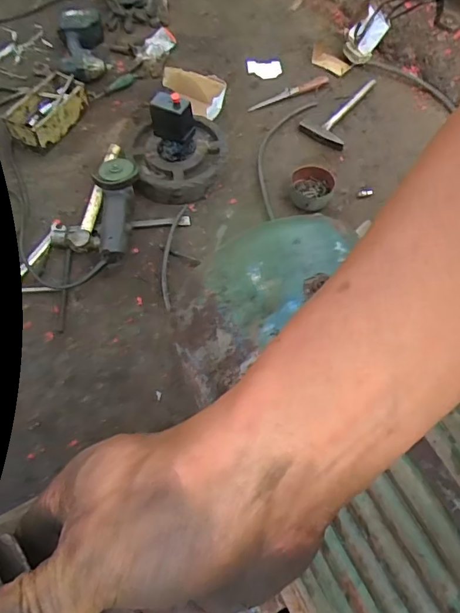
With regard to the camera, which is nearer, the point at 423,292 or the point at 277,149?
the point at 423,292

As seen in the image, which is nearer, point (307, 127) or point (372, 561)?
point (372, 561)

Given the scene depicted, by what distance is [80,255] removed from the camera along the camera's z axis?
3.494ft

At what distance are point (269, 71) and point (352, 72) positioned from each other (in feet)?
0.821

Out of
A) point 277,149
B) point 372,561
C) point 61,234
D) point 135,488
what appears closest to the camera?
point 135,488

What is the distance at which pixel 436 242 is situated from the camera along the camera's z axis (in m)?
0.172

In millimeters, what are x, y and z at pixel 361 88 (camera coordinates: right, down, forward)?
(375, -623, 1342)

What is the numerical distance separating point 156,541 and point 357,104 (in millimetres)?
1379

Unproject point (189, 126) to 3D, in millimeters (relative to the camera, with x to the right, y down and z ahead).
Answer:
(-102, -458, 1193)

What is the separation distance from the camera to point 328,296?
178 mm

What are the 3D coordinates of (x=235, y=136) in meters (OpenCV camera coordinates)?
(0.015, -0.466, 1.283)

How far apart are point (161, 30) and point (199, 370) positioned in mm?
1646

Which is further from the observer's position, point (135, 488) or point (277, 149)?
point (277, 149)

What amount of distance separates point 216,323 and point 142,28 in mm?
1675

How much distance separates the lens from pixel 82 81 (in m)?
1.403

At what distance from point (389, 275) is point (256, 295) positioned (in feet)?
0.412

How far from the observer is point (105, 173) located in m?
1.127

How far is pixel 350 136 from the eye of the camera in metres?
1.265

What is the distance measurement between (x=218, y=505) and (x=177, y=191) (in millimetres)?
1062

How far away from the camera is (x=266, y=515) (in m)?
0.151

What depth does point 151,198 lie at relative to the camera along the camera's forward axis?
44.73 inches

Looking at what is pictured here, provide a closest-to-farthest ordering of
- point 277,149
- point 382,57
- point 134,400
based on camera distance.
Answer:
point 134,400 < point 277,149 < point 382,57

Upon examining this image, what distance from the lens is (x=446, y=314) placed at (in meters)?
0.165
